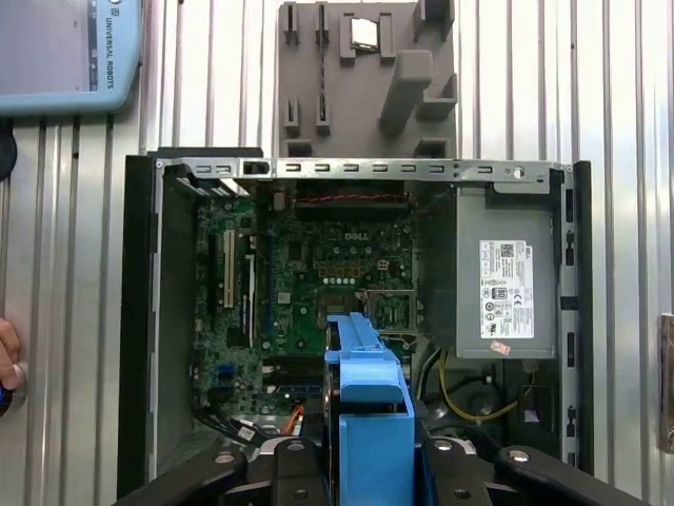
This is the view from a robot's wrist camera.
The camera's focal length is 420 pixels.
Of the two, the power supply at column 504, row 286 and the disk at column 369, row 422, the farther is the power supply.
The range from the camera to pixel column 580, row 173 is 0.322 m.
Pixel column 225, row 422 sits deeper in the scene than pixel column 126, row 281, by 0.093 m.
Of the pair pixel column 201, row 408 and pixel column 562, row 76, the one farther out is pixel column 562, row 76.
